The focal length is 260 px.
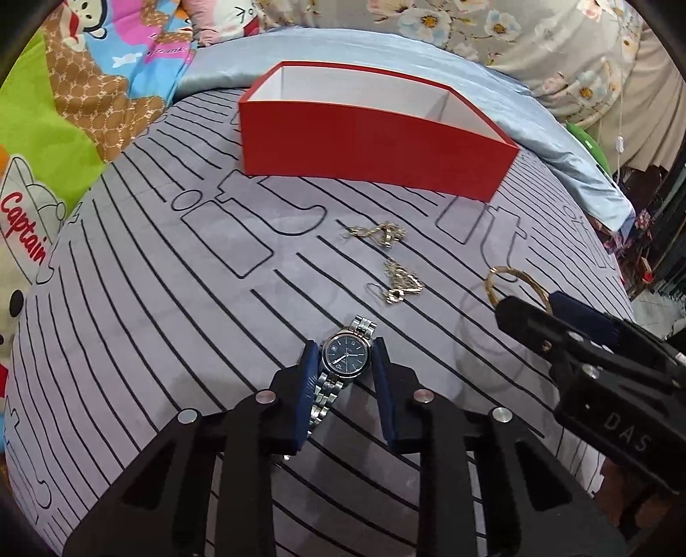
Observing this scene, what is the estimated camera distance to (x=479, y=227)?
0.655 ft

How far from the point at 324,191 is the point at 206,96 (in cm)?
31.8

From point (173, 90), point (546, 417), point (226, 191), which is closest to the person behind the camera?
point (546, 417)

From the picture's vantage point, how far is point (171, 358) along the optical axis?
0.113m

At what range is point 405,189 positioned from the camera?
20.9 cm

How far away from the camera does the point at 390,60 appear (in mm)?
460

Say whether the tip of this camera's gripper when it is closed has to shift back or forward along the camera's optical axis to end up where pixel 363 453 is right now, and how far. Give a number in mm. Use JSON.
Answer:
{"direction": "back", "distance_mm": 27}

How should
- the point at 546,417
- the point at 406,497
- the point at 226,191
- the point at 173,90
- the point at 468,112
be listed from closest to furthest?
the point at 406,497, the point at 546,417, the point at 226,191, the point at 468,112, the point at 173,90

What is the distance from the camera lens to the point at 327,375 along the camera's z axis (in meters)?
0.120

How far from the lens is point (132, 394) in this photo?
3.83 inches

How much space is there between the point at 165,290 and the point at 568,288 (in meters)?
0.321

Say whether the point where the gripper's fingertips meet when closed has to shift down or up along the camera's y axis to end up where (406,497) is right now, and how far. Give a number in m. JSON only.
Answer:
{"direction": "down", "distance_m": 0.070}

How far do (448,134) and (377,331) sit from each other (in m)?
0.151

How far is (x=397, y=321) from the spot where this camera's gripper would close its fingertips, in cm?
3.5

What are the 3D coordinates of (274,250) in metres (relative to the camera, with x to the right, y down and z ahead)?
(-0.043, -0.018, 0.159)

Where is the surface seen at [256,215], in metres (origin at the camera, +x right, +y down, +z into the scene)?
(-0.060, -0.043, 0.172)

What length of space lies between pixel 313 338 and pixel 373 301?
0.040 meters

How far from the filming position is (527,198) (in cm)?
24.8

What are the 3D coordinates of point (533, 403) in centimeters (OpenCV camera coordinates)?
(12.2, 8.1, 12.3)

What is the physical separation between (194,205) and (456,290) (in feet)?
0.645

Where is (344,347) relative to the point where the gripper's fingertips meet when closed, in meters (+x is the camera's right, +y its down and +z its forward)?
(0.001, -0.001, -0.006)

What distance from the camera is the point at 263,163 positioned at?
7.36 inches

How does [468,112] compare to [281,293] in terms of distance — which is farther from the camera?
[468,112]

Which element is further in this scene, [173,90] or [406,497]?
[173,90]

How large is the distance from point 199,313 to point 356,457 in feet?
0.362

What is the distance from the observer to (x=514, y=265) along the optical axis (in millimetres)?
183

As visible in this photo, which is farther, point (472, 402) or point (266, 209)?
point (266, 209)
